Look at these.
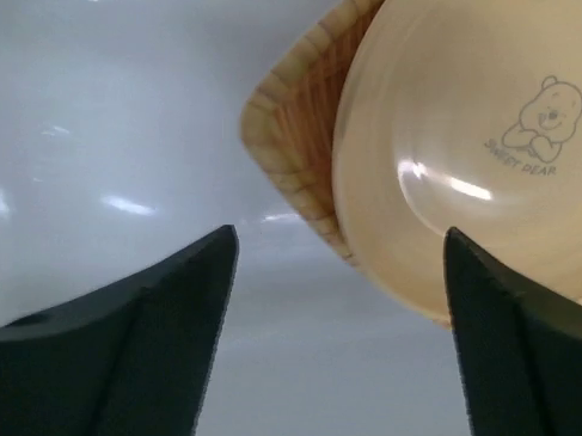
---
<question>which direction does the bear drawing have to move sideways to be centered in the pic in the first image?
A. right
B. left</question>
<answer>B</answer>
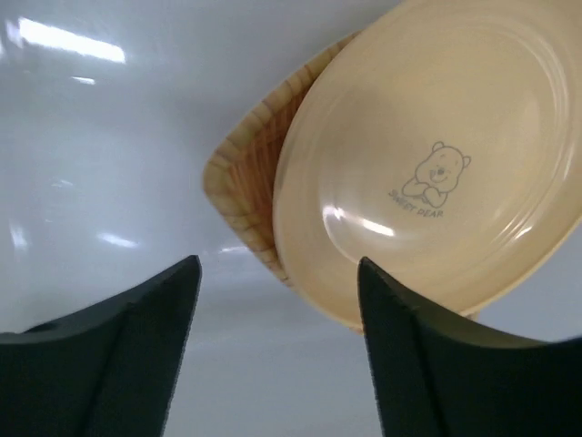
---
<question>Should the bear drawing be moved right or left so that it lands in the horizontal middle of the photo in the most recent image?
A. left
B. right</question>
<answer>A</answer>
